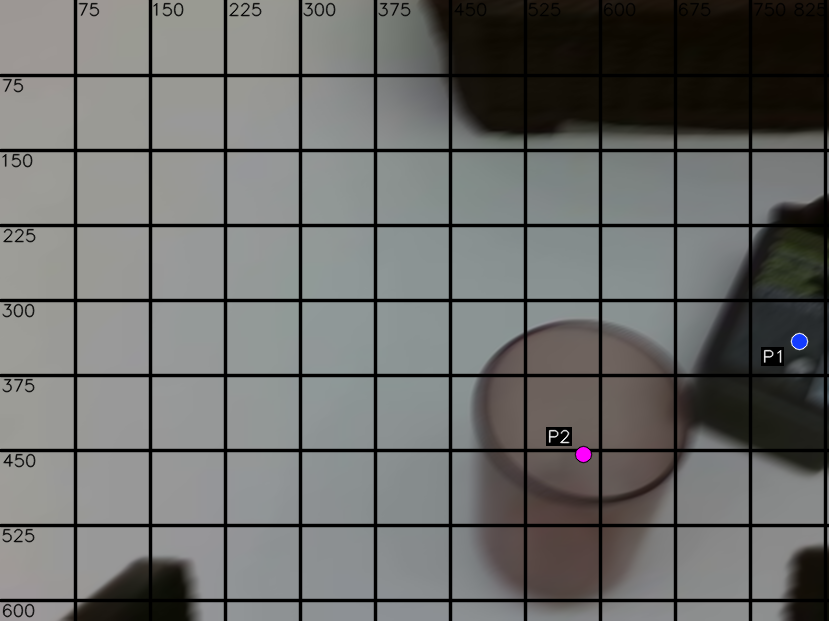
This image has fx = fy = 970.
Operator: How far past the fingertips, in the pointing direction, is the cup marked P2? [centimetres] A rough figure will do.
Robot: around 22 centimeters
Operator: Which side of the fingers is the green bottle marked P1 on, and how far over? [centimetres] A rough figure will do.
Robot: 13 centimeters right
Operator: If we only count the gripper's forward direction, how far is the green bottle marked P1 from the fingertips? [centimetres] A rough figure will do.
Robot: around 26 centimeters
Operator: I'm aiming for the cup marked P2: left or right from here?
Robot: right
